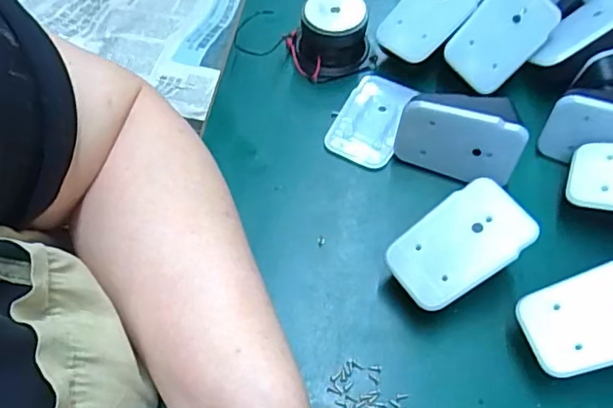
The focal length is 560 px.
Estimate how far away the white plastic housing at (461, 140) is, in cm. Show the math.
Endpoints: (396, 135), (527, 143)
Actual size: about 7.6 cm
Size in pixels = sqrt((527 - 396)^2 + (143 - 135)^2) = 131 px
Distance from the camera = focal length * actual size / size in pixels = 560 * 7.6 / 131 = 32.5 cm
